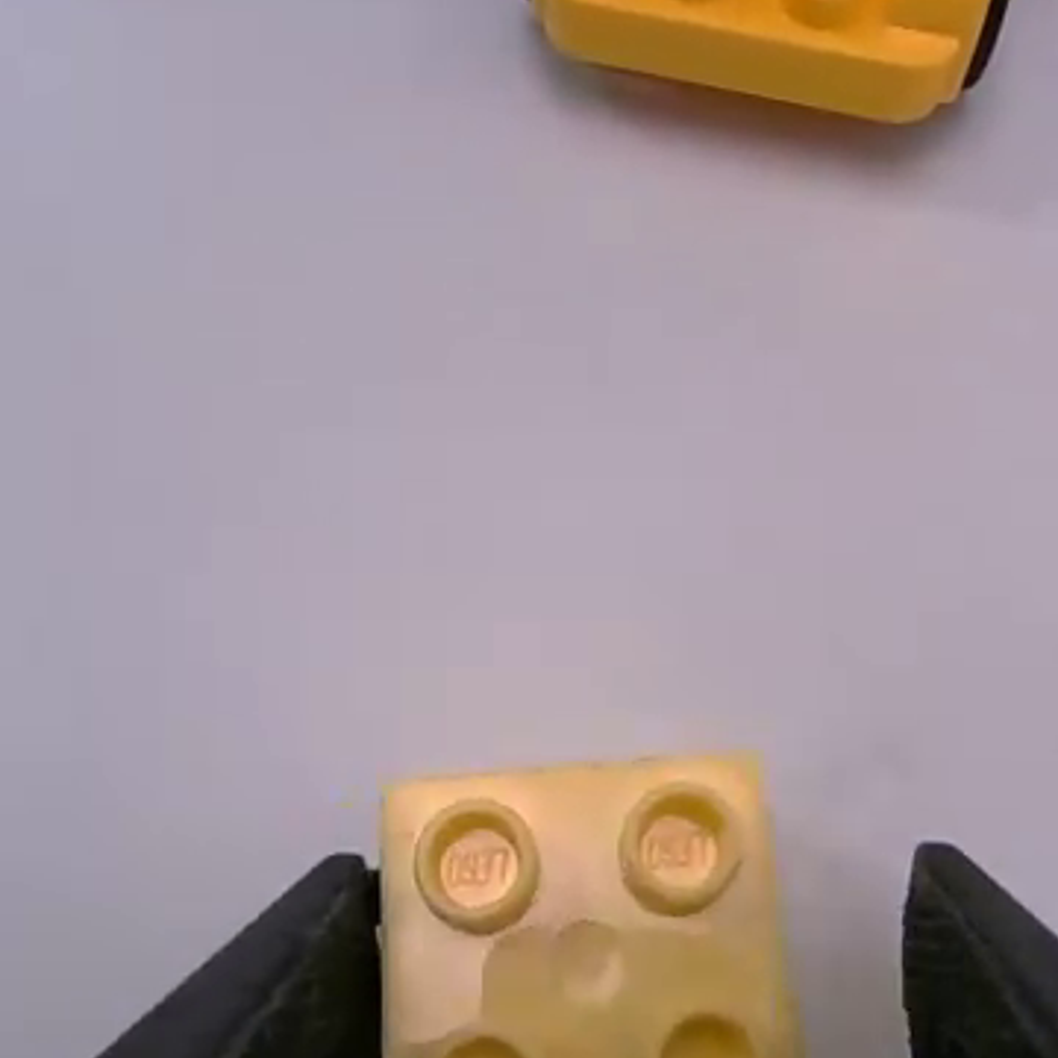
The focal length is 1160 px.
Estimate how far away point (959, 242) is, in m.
0.148
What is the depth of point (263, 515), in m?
0.125
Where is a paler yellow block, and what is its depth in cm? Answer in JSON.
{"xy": [592, 1021], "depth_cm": 8.5}
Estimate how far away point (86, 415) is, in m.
0.129
